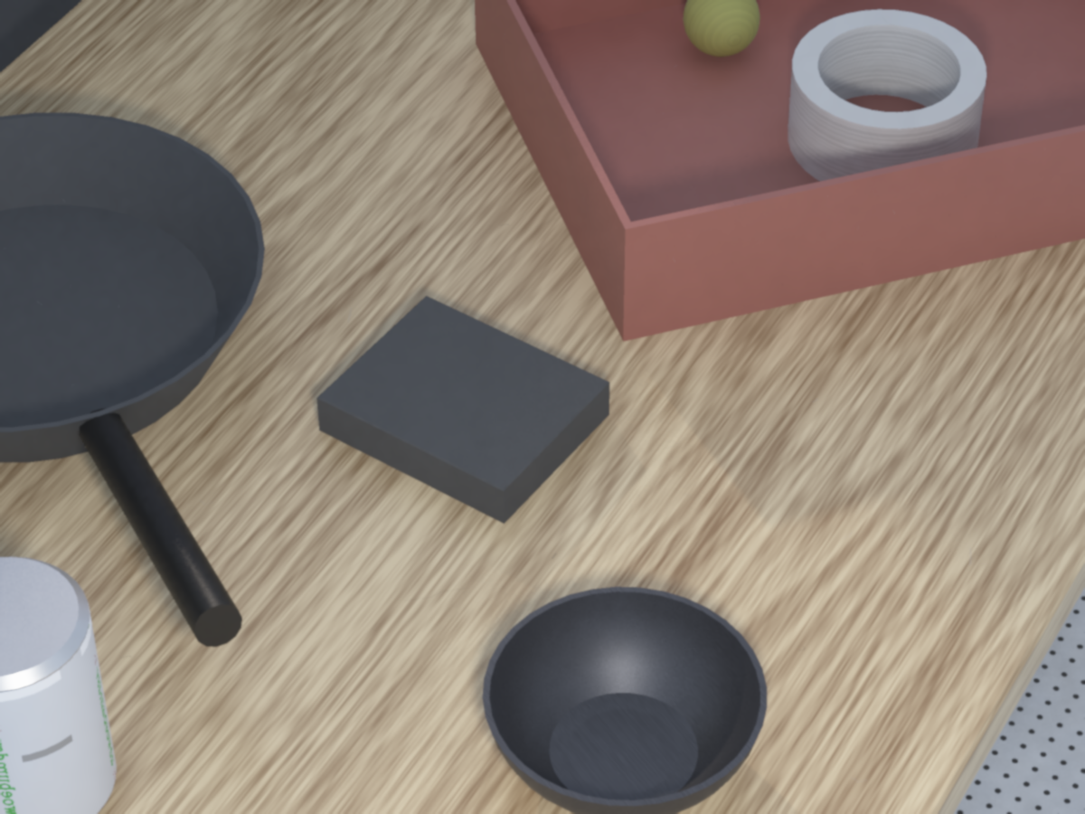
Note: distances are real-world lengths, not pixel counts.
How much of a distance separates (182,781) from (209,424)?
22.2 cm

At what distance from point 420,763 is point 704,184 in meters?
0.416

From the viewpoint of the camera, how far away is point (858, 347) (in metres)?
1.465

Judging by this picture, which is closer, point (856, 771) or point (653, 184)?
point (856, 771)

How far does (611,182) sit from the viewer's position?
5.098ft

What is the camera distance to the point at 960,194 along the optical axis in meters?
1.472

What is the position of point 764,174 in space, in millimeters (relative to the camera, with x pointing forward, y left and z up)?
(1558, -119, 125)

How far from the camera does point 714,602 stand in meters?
1.342

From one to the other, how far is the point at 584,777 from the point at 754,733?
0.083 m

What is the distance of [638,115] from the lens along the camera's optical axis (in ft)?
5.232

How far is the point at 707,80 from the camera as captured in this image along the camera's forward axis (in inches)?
63.63

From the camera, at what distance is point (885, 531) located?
54.08 inches

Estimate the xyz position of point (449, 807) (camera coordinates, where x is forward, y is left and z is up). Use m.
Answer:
(1.258, 0.040, -0.174)

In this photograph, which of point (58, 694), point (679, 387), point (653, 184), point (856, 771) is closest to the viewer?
point (58, 694)

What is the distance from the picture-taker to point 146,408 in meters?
1.395

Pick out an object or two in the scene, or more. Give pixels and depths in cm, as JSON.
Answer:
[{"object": "bowl", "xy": [625, 701], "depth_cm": 129.4}]

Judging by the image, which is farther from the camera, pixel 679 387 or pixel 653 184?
pixel 653 184

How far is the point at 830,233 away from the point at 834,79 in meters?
0.155
